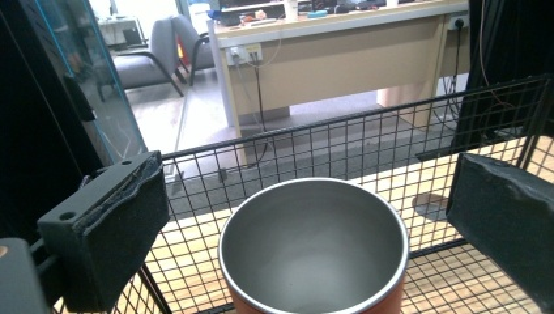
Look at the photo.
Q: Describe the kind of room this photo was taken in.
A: It looks like an office or lab, with a desk and grey chairs in the background.
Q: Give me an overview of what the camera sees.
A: An open, empty-looking container with a grey interior and a reddish-orange outside sits between two dark gripper fingers. Behind it is a black wire mesh, and beyond that are a cluttered desk and grey chairs.
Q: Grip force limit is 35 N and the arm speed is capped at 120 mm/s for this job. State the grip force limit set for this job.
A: The grip force limit is 35 N.
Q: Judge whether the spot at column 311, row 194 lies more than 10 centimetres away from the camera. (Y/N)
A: Y.
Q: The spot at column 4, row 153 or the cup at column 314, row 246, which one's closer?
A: The cup at column 314, row 246.
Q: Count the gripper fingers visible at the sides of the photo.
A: There are two gripper fingers, one on each side.
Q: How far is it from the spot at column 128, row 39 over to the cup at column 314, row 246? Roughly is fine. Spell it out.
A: Three hundred sixty-four centimetres.
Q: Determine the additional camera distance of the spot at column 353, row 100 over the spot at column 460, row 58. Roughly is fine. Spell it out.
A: Sixty-four centimetres.
